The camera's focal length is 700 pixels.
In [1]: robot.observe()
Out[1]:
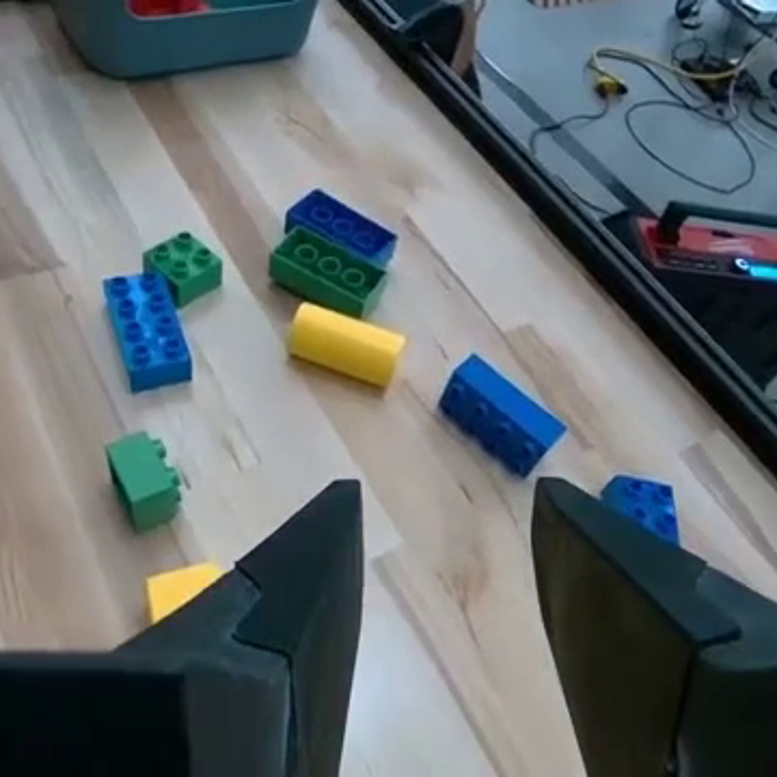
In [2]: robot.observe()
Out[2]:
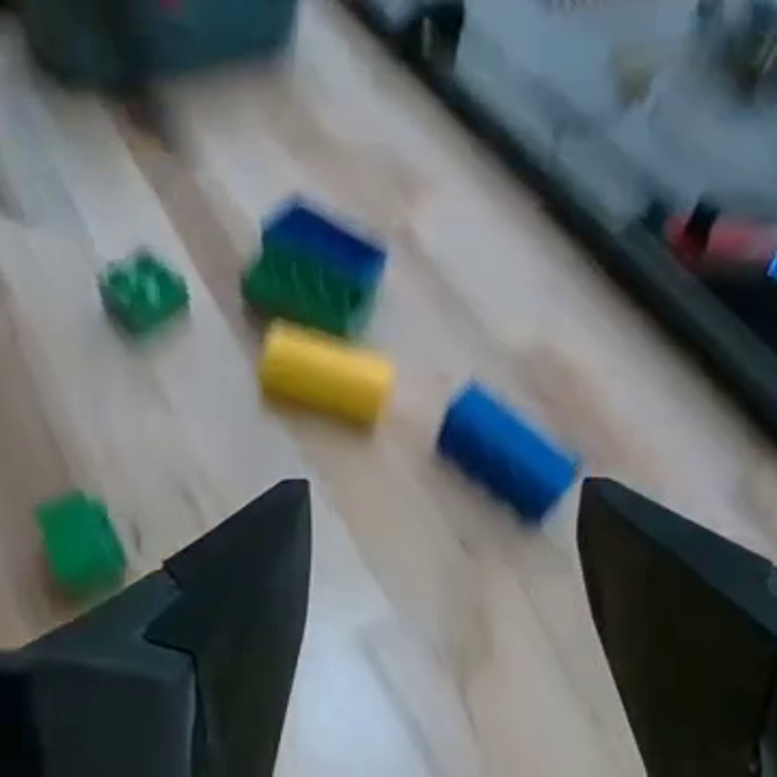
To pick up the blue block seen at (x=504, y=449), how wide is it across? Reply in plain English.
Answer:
0.037 m, roughly.
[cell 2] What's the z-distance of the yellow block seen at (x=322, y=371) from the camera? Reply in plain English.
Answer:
Approximately 0.329 m.
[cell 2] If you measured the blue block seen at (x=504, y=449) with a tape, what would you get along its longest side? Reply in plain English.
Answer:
That's around 0.064 m.
